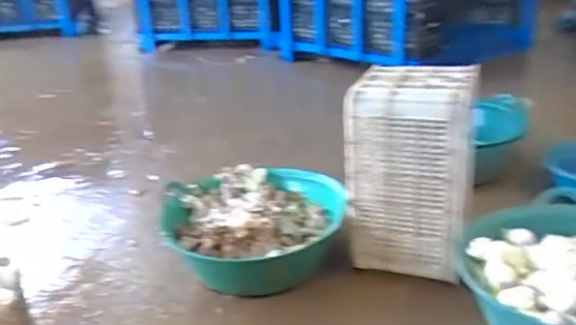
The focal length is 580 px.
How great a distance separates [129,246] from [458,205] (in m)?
1.071

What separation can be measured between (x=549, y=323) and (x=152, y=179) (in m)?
1.867

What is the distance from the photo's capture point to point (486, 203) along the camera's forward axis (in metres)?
2.265

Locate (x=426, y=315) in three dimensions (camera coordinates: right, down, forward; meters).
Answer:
(0.368, 0.407, 1.528)

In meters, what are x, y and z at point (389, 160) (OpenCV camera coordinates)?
(0.284, -0.007, 1.603)

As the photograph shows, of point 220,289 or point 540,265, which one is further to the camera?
point 220,289

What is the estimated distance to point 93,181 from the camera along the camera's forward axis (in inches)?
109.10

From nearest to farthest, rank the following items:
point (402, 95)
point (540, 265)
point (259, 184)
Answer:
point (540, 265) → point (402, 95) → point (259, 184)

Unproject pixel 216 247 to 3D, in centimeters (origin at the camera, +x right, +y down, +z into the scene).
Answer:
(-20.7, 24.7, 168.0)

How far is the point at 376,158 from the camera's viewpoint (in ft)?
5.265

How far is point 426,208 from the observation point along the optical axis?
1.609 metres

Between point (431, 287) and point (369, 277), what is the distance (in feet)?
0.589

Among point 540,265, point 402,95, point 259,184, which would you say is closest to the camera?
point 540,265

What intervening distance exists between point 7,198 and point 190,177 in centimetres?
83.2

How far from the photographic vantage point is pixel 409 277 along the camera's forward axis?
1677 millimetres

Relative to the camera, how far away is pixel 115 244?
6.444ft

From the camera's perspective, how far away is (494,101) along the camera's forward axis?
247.2 cm

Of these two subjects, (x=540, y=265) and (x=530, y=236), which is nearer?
(x=540, y=265)

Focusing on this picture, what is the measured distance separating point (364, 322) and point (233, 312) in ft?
1.167

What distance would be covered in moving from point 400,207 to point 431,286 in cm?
24.1

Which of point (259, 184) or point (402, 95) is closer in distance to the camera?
point (402, 95)

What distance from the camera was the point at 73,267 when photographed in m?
1.912

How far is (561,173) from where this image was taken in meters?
2.151
